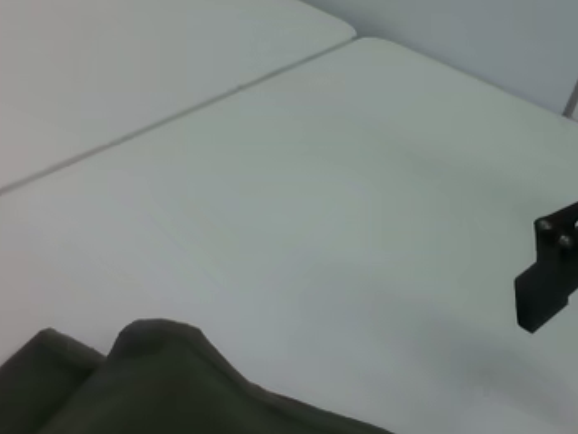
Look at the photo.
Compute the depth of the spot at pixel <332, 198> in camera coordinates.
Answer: I'd estimate 599 mm.
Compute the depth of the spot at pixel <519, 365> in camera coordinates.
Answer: I'd estimate 499 mm.
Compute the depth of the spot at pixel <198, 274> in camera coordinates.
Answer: I'd estimate 493 mm.
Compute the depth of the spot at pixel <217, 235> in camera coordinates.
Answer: I'd estimate 528 mm.
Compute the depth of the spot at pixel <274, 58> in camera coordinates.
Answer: I'd estimate 769 mm.
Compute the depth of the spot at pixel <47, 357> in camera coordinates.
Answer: I'd estimate 410 mm.
